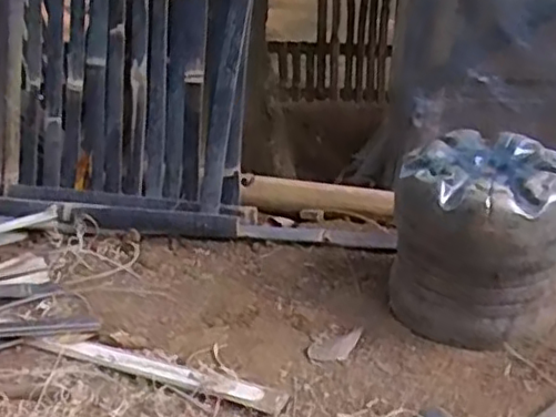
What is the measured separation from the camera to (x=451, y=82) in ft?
4.346

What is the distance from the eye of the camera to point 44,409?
887mm

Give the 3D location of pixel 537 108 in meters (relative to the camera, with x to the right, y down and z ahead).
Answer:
(0.489, -0.189, 1.330)

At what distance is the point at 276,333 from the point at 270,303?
0.240 feet

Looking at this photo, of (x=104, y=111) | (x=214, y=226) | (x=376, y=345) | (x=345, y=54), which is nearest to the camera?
(x=376, y=345)

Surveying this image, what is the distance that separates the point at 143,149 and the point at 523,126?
0.733m

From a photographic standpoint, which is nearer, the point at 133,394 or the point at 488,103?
the point at 133,394

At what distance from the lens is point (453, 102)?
134.1cm

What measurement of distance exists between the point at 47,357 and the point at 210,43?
63.6 centimetres

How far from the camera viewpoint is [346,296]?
110.7cm

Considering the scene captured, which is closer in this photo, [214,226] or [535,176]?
[535,176]

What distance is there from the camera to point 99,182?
137.8 cm

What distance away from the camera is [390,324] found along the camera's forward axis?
1.041 meters

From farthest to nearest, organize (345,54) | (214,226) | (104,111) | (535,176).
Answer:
(345,54) → (104,111) → (214,226) → (535,176)

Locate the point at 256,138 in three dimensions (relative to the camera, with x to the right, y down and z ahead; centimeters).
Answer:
(-5.1, -17.1, 168.3)

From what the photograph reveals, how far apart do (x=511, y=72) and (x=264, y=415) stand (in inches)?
31.75

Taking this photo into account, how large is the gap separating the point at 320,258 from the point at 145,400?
0.407m

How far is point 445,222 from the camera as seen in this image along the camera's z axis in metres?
0.901

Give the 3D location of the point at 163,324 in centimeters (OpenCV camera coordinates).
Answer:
(-17.7, 18.0, 107.0)

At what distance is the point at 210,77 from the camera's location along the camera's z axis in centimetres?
127.9

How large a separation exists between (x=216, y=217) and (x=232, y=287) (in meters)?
0.143

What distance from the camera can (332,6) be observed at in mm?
2023
